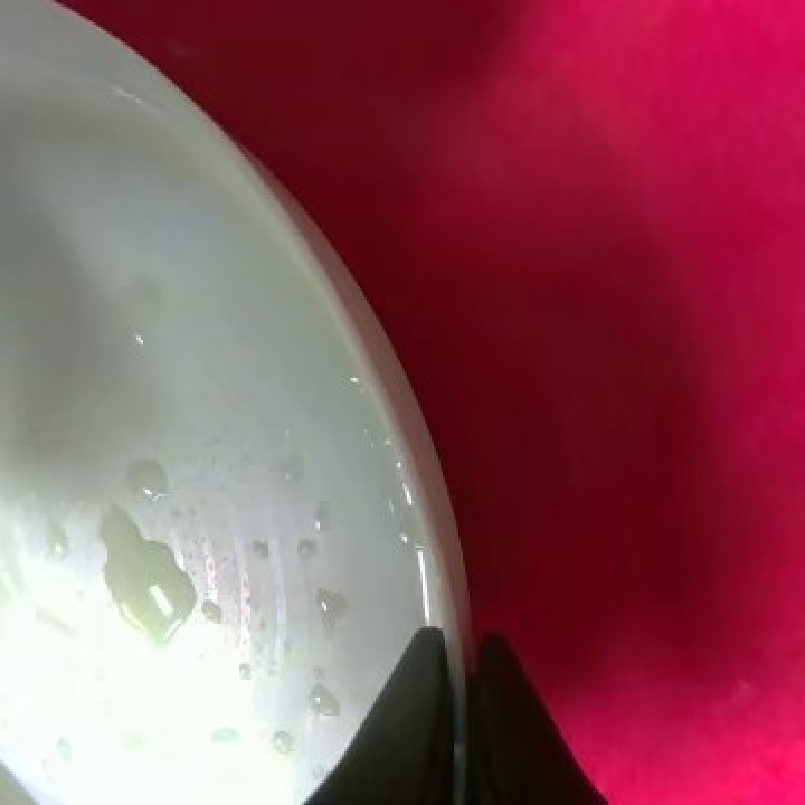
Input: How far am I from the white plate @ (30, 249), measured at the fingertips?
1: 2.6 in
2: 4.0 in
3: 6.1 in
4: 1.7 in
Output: 2
